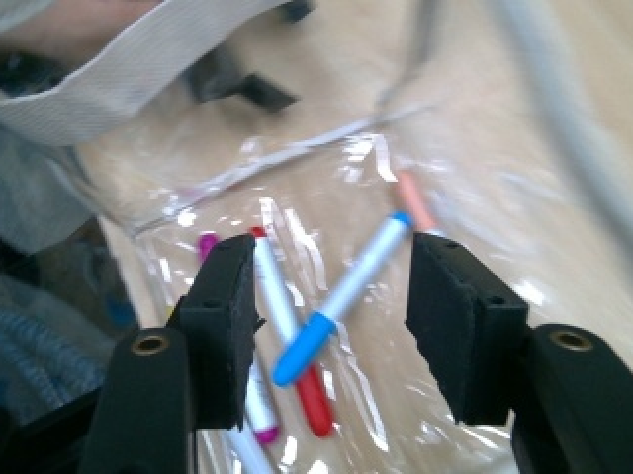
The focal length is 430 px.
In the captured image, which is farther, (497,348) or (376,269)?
(376,269)

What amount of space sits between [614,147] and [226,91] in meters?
0.27

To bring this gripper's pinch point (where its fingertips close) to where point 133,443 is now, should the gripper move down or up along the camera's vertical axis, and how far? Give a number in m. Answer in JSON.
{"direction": "down", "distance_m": 0.018}

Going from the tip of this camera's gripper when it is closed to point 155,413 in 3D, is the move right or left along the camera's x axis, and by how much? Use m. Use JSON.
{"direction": "left", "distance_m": 0.024}

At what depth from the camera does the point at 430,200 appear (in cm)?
30.2

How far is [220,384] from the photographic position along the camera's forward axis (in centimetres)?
7.4

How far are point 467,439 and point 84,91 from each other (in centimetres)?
26.8

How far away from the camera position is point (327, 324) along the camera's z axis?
0.26m

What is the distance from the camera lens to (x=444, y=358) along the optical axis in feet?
0.28

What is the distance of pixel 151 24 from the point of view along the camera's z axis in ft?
0.50

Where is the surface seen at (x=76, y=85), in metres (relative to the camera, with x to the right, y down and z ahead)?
(-0.077, -0.049, 0.134)

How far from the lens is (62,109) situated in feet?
0.44

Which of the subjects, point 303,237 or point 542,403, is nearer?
point 542,403

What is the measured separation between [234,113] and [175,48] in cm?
15.9

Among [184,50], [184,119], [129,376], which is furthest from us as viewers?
[184,119]

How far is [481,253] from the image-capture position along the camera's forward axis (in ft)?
0.96

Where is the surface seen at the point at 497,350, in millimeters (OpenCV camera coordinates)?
(31, 19, 74)

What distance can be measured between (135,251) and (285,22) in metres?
0.22

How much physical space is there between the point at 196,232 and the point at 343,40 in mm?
189

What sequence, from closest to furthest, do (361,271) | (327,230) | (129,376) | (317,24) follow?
(129,376) < (361,271) < (327,230) < (317,24)

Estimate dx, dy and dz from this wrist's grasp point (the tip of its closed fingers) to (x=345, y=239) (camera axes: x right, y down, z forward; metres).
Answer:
(0.016, -0.005, 0.181)

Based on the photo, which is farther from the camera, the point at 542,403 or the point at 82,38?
the point at 82,38

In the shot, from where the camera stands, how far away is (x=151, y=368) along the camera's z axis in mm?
62

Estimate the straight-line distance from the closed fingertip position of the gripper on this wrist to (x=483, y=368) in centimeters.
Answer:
4.8

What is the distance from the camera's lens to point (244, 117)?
32.0 cm

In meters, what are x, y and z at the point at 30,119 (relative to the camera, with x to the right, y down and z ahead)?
(-0.092, -0.038, 0.133)

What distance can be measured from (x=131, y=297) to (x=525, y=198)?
27.6cm
